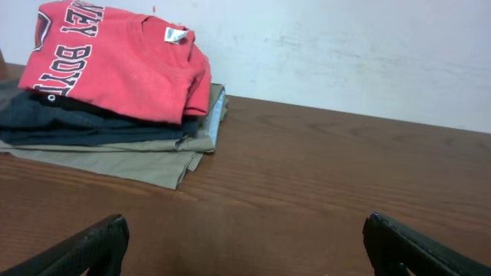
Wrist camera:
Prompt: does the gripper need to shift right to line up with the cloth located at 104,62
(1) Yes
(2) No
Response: (2)

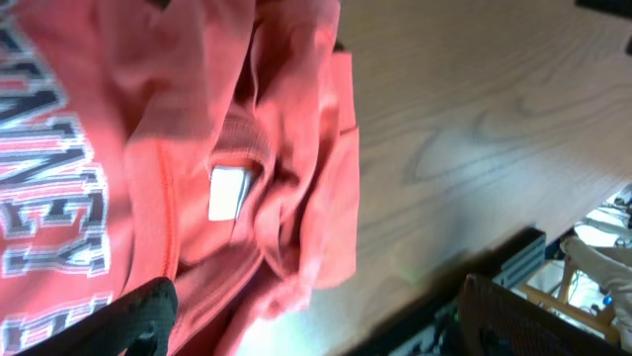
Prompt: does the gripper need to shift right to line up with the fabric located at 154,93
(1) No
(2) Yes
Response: (1)

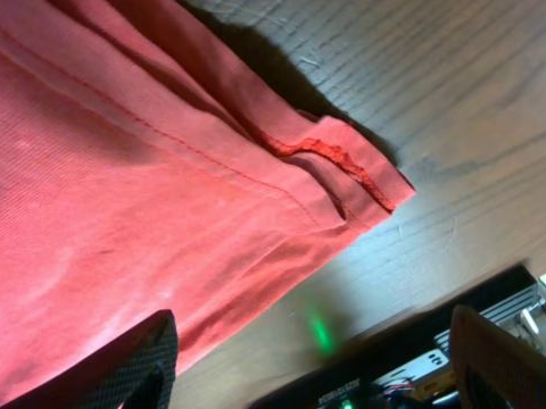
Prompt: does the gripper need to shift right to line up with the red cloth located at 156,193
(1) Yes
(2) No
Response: (2)

